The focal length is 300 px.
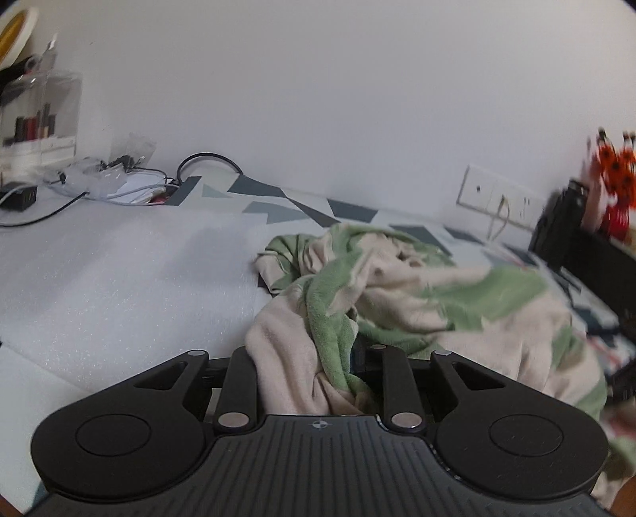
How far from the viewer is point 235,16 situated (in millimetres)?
418

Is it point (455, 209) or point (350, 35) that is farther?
point (455, 209)

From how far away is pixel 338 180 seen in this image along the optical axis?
0.577 meters

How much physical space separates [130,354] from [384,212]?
521 millimetres

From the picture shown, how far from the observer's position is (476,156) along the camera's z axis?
1.844 feet

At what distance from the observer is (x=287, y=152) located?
547mm

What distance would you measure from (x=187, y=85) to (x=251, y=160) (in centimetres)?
21.4

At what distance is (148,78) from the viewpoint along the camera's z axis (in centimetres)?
45.0

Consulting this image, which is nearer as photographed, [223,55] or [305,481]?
[305,481]

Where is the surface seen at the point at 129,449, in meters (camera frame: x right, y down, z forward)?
(-0.039, 0.039, 0.043)

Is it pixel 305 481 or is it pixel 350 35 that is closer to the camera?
pixel 305 481

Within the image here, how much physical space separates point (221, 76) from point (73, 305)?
49.5 cm

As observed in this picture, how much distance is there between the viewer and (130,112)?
18.62 inches

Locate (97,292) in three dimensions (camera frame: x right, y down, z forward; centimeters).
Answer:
(-17.8, 2.3, 18.9)

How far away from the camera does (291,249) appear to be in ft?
0.892

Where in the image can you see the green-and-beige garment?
(417, 302)

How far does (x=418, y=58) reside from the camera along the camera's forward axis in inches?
18.45

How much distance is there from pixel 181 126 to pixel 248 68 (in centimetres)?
17.5
